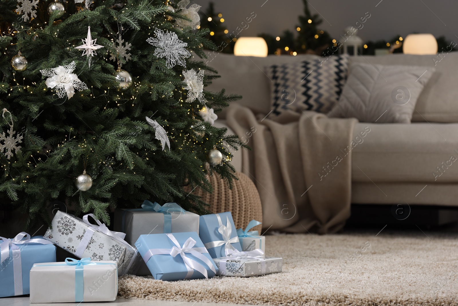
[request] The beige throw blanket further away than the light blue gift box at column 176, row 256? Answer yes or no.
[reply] Yes
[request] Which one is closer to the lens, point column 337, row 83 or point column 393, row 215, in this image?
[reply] Point column 393, row 215
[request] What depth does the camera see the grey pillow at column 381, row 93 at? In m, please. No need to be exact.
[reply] 3.3 metres
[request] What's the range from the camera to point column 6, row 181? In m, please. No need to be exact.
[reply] 2.1 metres
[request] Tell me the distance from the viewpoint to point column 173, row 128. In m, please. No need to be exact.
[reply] 2.2 metres
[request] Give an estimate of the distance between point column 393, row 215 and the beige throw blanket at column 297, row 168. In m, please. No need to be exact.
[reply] 0.4 metres
